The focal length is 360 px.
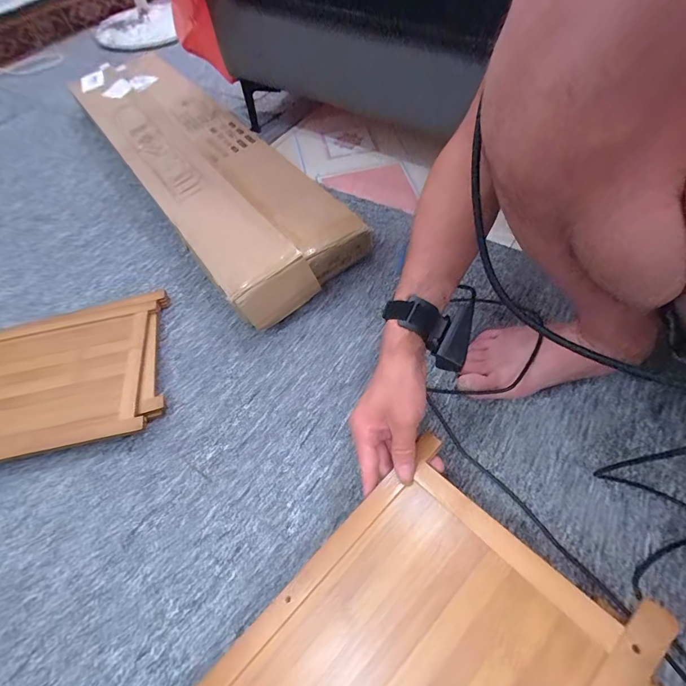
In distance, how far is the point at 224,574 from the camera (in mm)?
402

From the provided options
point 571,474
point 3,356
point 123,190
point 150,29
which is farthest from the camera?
point 150,29

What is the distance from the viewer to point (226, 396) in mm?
518

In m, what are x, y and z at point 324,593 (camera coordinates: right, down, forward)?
(-0.018, 0.235, 0.335)

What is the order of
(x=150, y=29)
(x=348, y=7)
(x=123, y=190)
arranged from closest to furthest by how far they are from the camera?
(x=348, y=7) → (x=123, y=190) → (x=150, y=29)

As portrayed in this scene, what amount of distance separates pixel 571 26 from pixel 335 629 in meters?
0.429

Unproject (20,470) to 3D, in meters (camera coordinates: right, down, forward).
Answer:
(-0.434, 0.171, 0.480)

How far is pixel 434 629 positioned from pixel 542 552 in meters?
0.174

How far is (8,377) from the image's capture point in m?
0.526

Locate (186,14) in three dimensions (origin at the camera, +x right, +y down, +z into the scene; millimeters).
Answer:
(-309, -650, 706)

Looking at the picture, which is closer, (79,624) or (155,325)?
(79,624)

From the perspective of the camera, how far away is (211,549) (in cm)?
41.6

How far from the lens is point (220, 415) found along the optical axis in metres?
0.504

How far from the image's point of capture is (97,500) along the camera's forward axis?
45.2 cm

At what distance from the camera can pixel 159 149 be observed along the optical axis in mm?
731

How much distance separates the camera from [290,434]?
0.482 metres

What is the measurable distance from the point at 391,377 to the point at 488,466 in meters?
0.192

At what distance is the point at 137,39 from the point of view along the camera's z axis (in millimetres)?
1205

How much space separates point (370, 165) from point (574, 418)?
648mm

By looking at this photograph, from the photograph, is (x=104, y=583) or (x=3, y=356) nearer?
(x=104, y=583)

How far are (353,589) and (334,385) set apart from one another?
251 millimetres

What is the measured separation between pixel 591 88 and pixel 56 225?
922 millimetres

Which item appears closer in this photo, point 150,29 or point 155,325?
point 155,325
